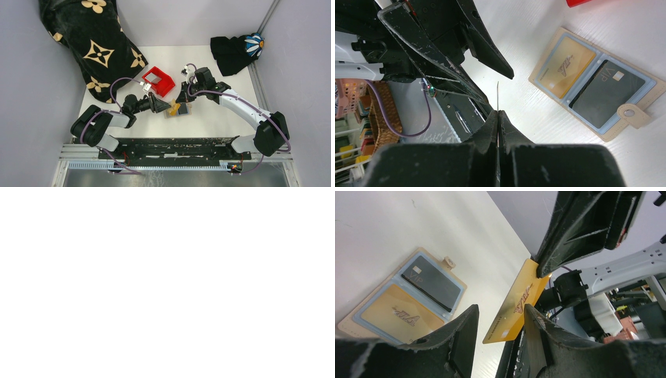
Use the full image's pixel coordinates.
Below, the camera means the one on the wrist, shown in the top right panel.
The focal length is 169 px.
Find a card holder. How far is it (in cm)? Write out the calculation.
Position in the image: (608, 137)
Endpoints: (578, 119), (613, 54)
Size in pixels = √((613 - 578)² + (119 - 54)²) = 74 px
True size ≈ 10.4 cm
Depth = focal length × true size / size in pixels = 169 × 10.4 / 74 = 23.8 cm
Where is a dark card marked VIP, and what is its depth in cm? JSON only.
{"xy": [606, 94], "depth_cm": 23.3}
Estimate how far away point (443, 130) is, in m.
0.516
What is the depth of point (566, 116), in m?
0.278
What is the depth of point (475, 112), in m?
0.417
